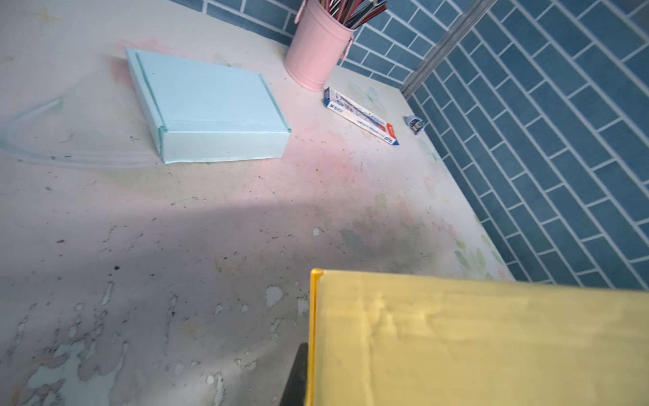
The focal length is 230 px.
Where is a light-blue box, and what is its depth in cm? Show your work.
Pixel: (213, 113)
Edge pixels: (207, 63), (211, 161)
Apparent size = √((211 - 207)² + (161 - 63)²) = 98 px
Real size ≈ 11.7 cm
Depth = focal length × real size / apparent size = 230 × 11.7 / 98 = 27.5 cm
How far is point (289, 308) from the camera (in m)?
0.246
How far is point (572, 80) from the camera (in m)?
0.521
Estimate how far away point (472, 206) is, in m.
0.704
